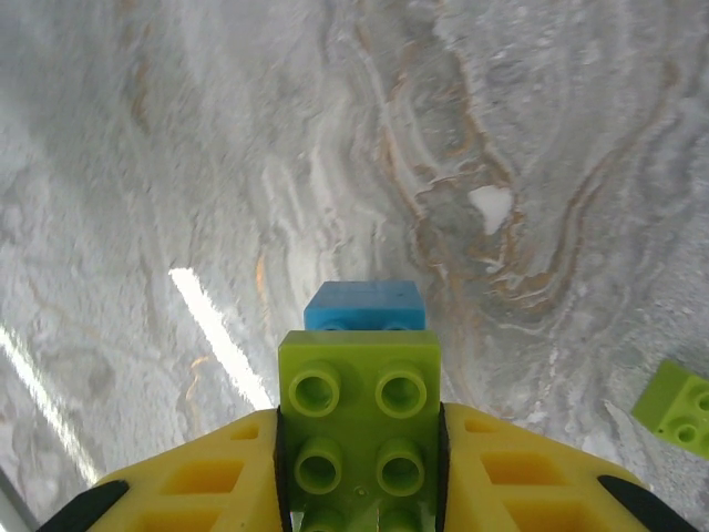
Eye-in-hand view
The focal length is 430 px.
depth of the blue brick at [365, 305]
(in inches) 4.5 in
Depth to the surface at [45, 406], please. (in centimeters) 22.6 cm
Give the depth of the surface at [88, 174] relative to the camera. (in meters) 0.205 m
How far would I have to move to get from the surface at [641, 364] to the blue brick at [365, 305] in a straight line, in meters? 0.163 m
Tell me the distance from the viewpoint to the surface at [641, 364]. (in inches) 8.0 in
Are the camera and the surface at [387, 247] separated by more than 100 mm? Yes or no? Yes
